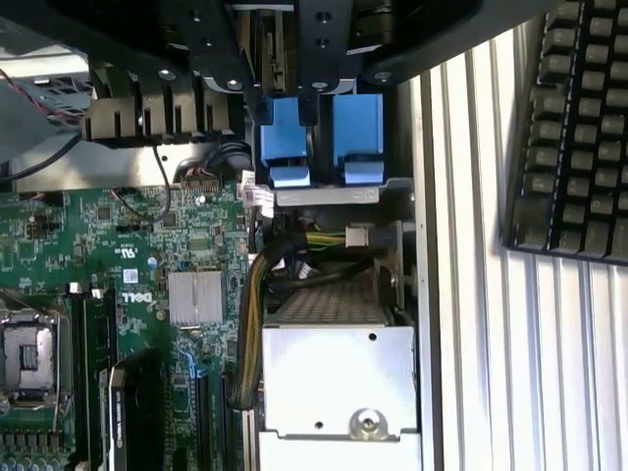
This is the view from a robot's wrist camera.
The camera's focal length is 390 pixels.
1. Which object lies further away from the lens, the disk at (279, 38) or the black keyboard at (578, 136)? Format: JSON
{"estimate": "black keyboard"}
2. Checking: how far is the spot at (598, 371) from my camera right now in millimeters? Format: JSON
{"estimate_mm": 308}
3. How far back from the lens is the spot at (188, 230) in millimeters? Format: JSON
{"estimate_mm": 319}
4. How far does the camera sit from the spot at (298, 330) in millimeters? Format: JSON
{"estimate_mm": 160}
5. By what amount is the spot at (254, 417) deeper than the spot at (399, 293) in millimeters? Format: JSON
{"estimate_mm": 119}
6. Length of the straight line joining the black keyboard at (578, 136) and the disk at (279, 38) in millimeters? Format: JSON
{"estimate_mm": 229}
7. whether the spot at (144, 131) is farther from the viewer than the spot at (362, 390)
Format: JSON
{"estimate": true}
